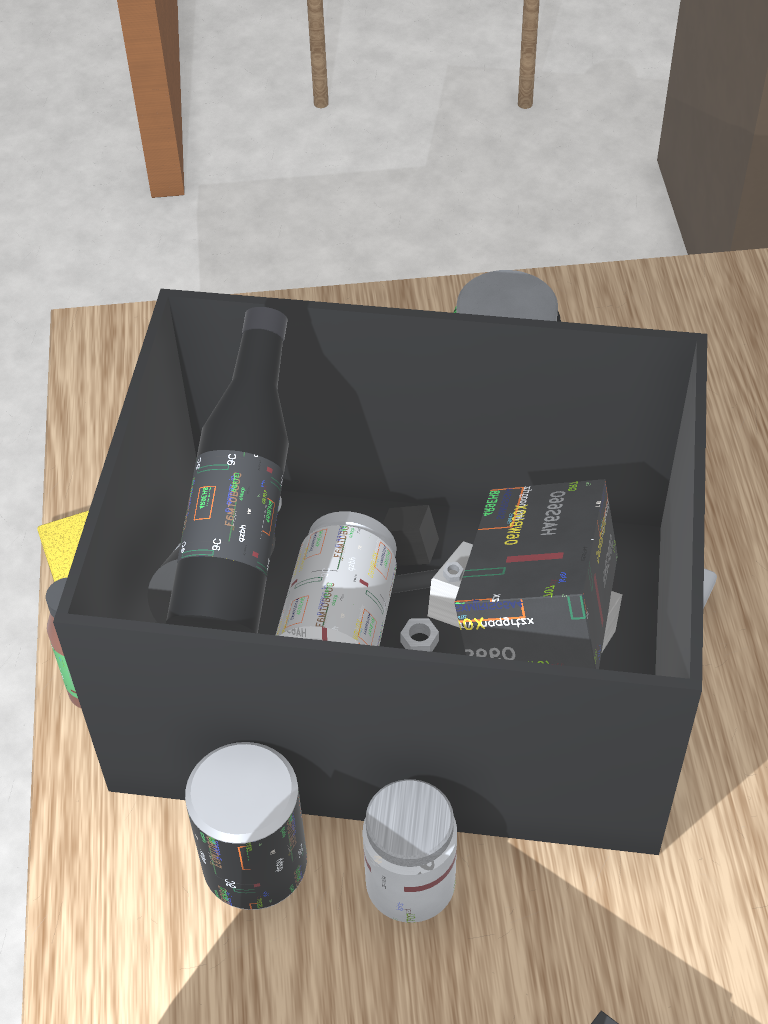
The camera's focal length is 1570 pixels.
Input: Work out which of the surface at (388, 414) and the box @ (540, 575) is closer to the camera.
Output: Should be the box @ (540, 575).
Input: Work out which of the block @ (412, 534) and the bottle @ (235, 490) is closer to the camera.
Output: Should be the bottle.
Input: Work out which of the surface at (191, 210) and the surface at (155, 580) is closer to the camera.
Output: Should be the surface at (155, 580).
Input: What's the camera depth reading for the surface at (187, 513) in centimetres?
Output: Close to 104.2 centimeters.
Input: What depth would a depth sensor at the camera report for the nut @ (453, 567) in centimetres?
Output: 113.8 centimeters.
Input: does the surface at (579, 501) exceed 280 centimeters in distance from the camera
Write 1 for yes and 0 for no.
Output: 0
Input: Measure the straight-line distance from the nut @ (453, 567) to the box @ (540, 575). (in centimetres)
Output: Roughly 10.2 centimeters.
